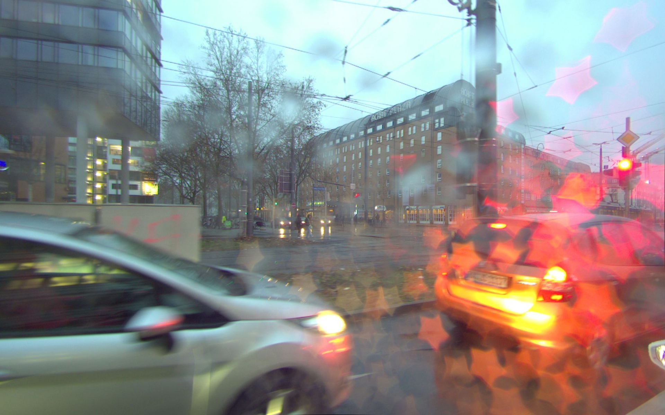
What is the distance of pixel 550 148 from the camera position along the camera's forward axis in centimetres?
1232

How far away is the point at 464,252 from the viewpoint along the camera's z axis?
3.68 meters

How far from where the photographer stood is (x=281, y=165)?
35.9 m

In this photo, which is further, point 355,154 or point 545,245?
point 355,154

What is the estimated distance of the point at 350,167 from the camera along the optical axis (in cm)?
2222

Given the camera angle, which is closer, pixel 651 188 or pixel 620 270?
pixel 620 270

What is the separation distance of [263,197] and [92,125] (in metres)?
18.5

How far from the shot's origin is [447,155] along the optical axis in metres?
7.36

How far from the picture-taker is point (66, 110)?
2971 cm

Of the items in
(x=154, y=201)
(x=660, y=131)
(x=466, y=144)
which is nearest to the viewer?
(x=154, y=201)

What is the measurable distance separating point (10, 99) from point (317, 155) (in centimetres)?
4310

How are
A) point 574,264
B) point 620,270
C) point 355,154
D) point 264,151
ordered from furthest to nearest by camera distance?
1. point 264,151
2. point 355,154
3. point 620,270
4. point 574,264

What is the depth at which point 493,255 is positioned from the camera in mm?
3570

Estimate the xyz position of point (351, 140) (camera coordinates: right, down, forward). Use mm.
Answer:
(1078, -4276, 21864)

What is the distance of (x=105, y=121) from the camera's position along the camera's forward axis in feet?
110

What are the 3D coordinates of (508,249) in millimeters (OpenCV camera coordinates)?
(1987, 437, 3905)

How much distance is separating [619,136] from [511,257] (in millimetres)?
11085

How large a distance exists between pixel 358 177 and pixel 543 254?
19.2 metres

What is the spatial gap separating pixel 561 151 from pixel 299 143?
32.8 meters

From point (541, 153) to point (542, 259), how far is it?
35.9ft

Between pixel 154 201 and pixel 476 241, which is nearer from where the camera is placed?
pixel 476 241

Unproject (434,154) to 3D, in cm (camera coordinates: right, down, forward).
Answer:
(2109, -1143, 7242)

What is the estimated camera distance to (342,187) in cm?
2230
